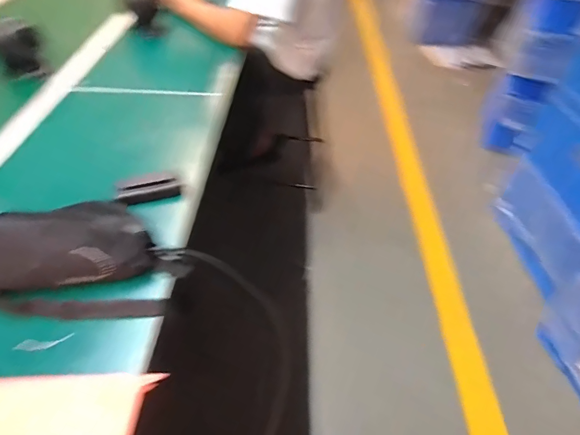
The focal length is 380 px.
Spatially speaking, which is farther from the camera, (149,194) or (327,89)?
(327,89)

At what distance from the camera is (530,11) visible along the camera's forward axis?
1.53 m

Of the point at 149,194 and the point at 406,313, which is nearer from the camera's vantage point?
the point at 149,194

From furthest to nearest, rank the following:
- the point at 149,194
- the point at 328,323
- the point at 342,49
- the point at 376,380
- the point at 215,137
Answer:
the point at 342,49, the point at 328,323, the point at 376,380, the point at 215,137, the point at 149,194

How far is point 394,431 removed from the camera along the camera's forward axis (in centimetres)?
121.2

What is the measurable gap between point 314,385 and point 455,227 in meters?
1.45

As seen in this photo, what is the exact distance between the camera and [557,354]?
3.743 feet

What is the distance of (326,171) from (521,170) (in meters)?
0.76

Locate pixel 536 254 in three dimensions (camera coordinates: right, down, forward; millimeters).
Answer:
(894, 133, 1396)

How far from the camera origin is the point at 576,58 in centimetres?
129.1

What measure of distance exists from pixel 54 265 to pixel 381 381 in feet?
3.81

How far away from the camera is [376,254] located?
154.4cm

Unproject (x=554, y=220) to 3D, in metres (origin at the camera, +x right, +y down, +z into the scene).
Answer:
(0.917, 0.012, 1.336)

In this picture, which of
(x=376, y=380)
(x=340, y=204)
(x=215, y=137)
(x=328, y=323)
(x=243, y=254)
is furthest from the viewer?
(x=340, y=204)

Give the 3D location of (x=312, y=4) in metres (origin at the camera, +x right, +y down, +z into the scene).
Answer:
(0.061, -0.575, 1.038)

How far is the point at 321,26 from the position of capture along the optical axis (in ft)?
3.74

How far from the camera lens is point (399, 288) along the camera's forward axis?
145.6cm

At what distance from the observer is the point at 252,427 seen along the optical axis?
1.970 ft

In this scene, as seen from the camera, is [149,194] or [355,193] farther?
[355,193]

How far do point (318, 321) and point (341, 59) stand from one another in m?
1.28

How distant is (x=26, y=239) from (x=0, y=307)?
0.09m

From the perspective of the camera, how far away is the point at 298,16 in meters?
1.02

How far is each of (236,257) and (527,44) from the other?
1.44 meters
